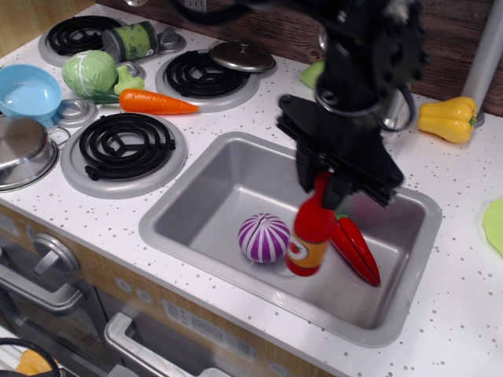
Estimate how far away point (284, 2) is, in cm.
18.6
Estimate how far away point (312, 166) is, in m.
0.354
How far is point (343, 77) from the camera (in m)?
0.258
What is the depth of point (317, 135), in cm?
31.3
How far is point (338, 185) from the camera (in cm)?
32.7
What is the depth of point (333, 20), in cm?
19.9
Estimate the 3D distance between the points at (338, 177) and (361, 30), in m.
0.123
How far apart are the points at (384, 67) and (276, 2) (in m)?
0.090
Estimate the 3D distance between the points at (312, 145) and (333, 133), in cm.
3.8
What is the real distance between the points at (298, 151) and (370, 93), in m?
0.083
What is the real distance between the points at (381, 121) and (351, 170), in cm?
3.8
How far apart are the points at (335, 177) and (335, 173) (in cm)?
0.3
